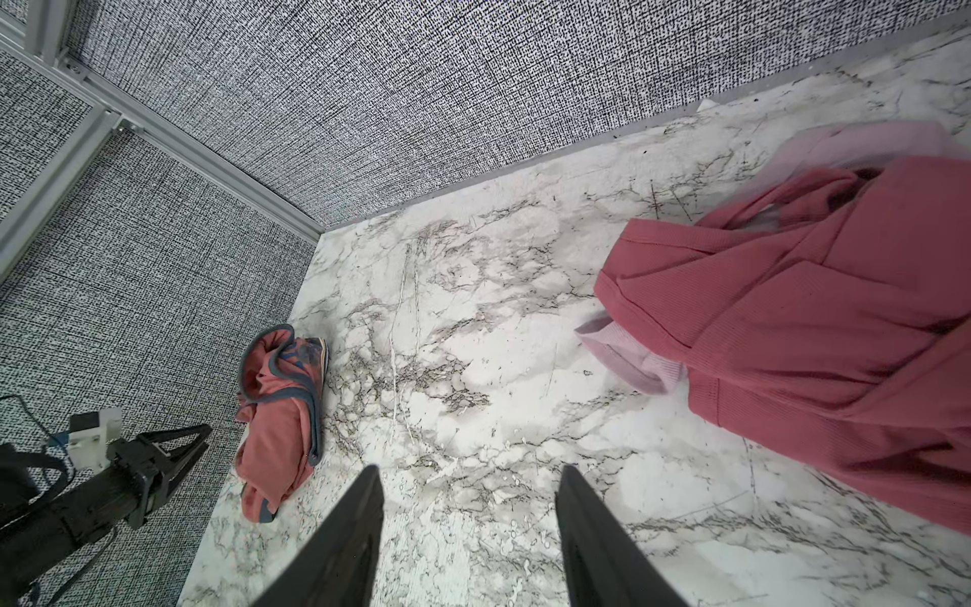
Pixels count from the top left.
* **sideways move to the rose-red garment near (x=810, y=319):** right: 19.3cm
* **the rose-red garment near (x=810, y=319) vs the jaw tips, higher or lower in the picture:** higher
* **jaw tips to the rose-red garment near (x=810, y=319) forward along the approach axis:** 10.0cm
